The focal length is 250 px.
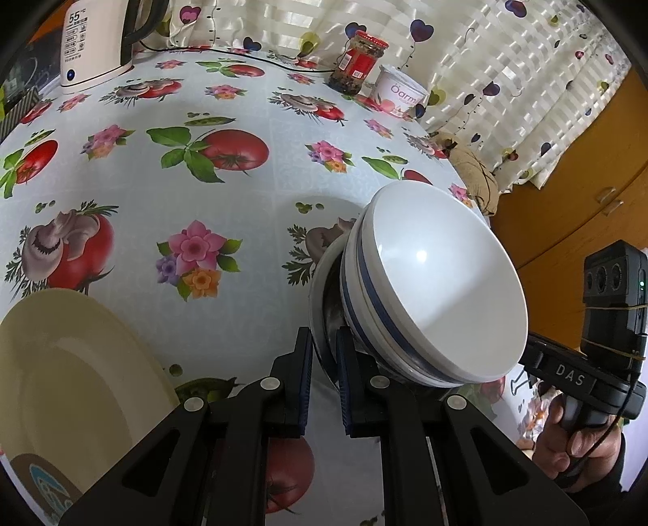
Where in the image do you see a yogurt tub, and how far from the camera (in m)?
(401, 95), 0.377 m

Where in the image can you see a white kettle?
[97,41]

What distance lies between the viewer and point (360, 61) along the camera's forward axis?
320 mm

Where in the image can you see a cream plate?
[73, 384]

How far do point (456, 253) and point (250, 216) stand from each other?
147 millimetres

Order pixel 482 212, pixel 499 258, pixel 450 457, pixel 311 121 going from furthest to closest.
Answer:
pixel 482 212
pixel 311 121
pixel 499 258
pixel 450 457

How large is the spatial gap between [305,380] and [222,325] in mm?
76

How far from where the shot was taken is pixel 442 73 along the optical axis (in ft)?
1.28

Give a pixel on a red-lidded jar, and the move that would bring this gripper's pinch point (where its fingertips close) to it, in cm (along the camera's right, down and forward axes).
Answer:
(359, 61), offset (6.5, -40.7, 18.9)

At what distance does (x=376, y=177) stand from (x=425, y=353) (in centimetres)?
23.6

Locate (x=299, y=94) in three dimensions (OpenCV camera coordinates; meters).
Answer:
(-0.036, -0.272, 0.312)

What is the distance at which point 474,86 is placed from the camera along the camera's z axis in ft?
1.42

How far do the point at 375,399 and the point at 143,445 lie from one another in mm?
74

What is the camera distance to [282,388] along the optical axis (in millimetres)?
75

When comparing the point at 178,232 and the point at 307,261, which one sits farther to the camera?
the point at 307,261

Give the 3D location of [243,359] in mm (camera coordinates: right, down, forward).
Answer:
(-46, 51, 133)

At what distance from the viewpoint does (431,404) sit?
2.67 inches

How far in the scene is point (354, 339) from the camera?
10.9 centimetres

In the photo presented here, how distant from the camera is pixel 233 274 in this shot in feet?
0.51

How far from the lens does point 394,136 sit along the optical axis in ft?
1.19

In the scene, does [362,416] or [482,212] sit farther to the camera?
[482,212]

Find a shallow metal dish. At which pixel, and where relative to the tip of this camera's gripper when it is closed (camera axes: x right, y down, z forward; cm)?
(324, 283), offset (0.2, -2.8, 0.7)
